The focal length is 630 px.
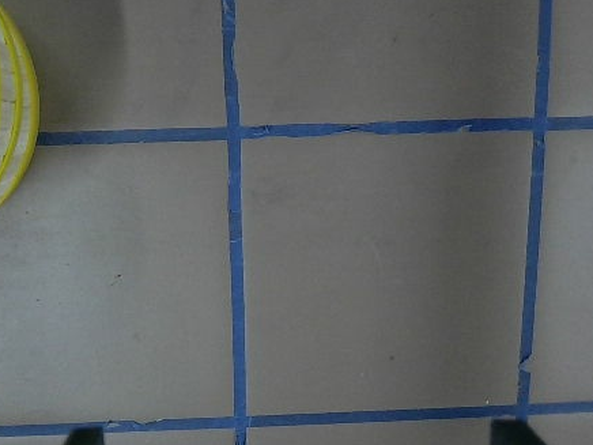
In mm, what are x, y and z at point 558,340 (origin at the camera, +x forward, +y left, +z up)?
(540, -214, -97)

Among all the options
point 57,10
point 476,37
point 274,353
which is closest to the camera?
point 57,10

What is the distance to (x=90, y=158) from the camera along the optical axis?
0.47 m

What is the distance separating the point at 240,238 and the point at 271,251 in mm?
27

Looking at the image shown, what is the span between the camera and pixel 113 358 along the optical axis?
1.651 ft

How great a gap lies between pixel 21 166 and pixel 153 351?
178mm

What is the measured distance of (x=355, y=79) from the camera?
47.6 cm

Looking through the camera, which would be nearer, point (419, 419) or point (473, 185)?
point (473, 185)

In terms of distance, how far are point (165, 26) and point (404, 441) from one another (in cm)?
38.7

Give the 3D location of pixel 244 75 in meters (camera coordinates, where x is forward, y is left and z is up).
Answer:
(0.469, 0.039, 0.110)

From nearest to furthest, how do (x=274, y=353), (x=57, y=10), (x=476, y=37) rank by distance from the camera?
(x=57, y=10)
(x=476, y=37)
(x=274, y=353)

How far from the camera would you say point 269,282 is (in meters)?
0.50

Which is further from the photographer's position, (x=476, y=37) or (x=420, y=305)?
(x=420, y=305)

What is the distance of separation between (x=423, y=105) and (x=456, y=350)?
0.20m

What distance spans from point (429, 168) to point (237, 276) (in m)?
0.17

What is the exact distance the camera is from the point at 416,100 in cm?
48.3

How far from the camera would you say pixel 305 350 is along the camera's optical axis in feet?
1.70

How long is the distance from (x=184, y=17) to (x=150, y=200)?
0.459 feet

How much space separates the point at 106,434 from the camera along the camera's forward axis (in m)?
0.52

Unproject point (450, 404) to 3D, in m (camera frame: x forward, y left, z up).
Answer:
(0.542, -0.128, -0.152)

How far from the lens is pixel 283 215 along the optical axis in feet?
1.62

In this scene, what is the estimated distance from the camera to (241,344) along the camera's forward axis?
51.2cm
